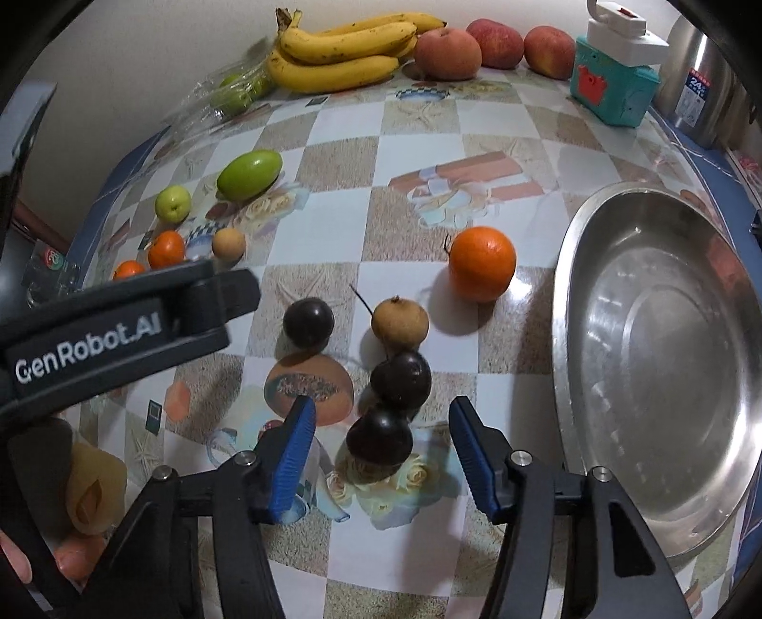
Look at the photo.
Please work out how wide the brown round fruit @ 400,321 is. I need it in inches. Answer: Best guess: 1.0 in.
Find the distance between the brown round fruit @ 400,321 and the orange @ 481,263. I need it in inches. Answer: Roughly 1.7 in.
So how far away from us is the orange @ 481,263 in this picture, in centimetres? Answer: It's 11.9 cm away.
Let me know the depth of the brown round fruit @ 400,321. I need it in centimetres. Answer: It's roughly 12.9 cm from the lens.
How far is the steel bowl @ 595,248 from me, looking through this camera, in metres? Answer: Depth: 0.126 m.
